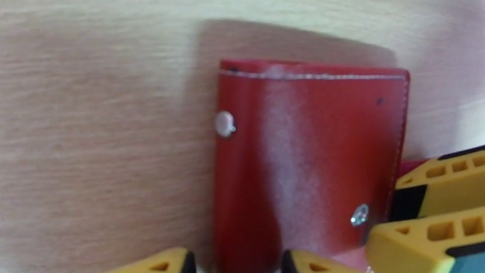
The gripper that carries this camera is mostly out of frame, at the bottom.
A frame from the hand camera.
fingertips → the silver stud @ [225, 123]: 43 millimetres.
